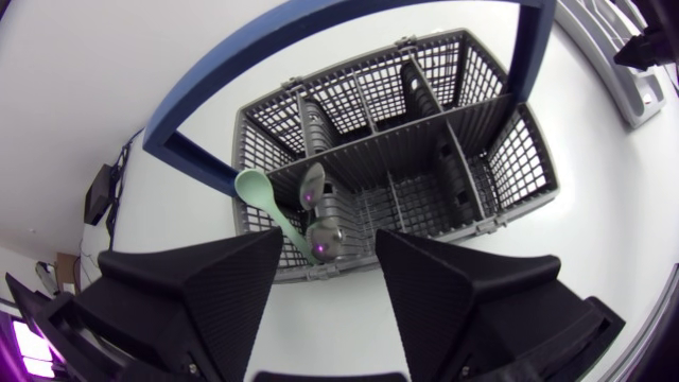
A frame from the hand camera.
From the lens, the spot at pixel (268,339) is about 24.1 cm away.
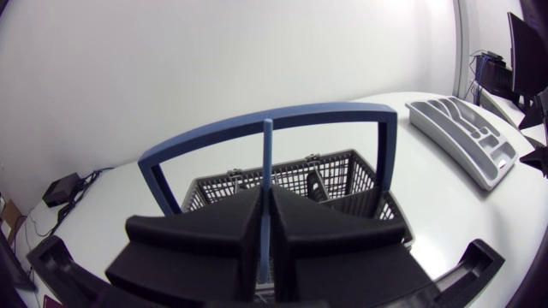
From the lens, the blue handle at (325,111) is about 12.0 cm away.
